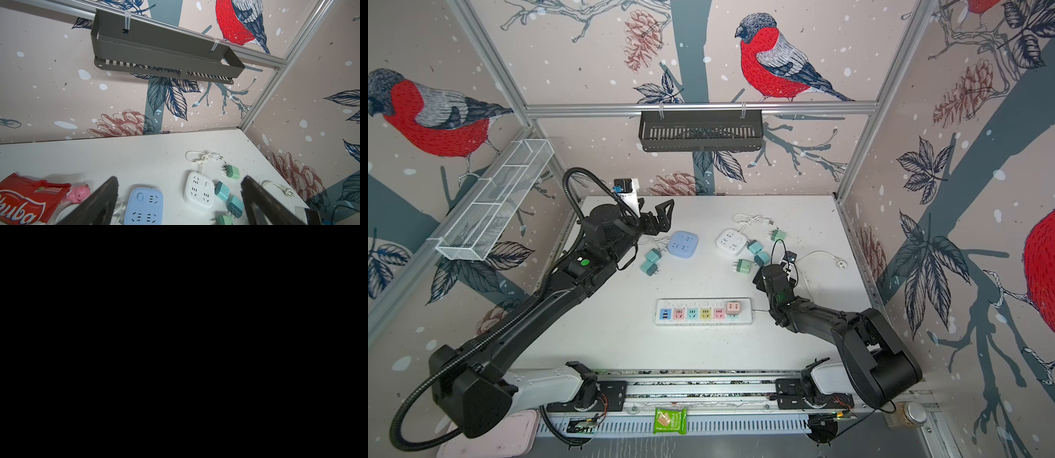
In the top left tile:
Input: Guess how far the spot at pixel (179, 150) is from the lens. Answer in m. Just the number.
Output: 0.567
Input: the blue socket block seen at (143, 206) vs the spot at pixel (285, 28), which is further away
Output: spot at pixel (285, 28)
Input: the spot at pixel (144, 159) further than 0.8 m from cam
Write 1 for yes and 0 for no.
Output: 0
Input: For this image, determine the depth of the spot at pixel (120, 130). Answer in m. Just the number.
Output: 0.561
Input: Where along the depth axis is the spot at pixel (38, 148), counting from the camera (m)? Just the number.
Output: 0.422
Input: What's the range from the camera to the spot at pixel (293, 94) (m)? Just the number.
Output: 0.612
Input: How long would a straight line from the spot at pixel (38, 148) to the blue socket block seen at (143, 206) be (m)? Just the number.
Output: 0.400
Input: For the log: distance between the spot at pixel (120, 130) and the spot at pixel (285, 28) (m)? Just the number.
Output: 0.827
